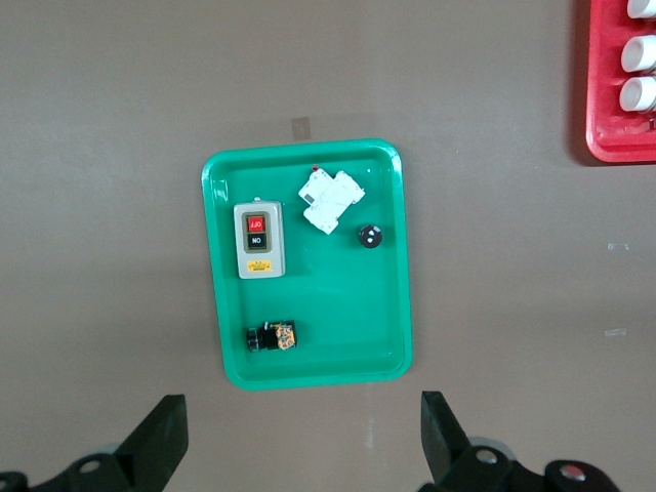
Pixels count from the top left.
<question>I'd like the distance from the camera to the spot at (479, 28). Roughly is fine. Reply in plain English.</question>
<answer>The estimated depth of the spot at (479, 28) from the camera is 0.52 m.</answer>
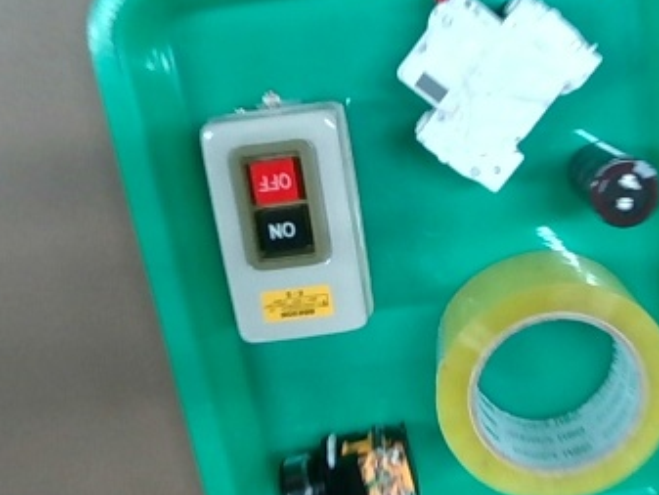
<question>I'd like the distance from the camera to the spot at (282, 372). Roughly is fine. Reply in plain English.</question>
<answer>The estimated depth of the spot at (282, 372) from the camera is 0.40 m.</answer>
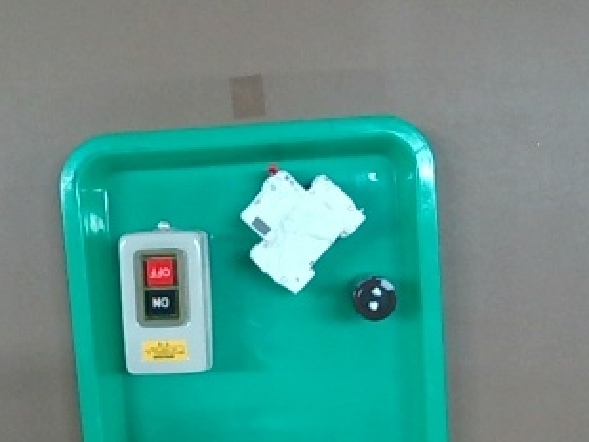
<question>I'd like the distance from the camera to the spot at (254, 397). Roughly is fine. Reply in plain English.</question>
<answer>The estimated depth of the spot at (254, 397) from the camera is 0.55 m.</answer>
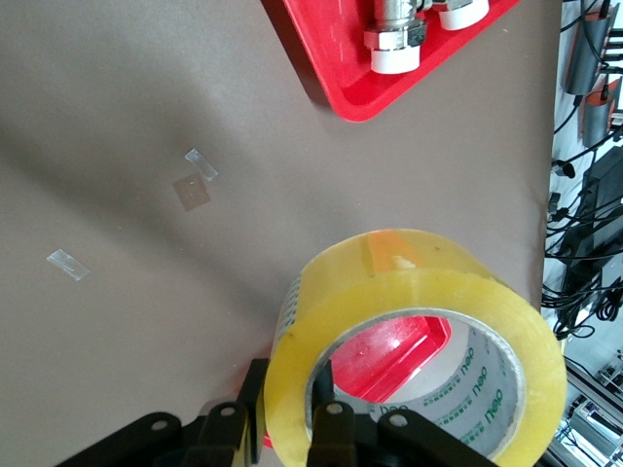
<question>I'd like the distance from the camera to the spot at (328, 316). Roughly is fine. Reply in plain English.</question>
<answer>The estimated depth of the spot at (328, 316) from the camera is 0.12 m.</answer>
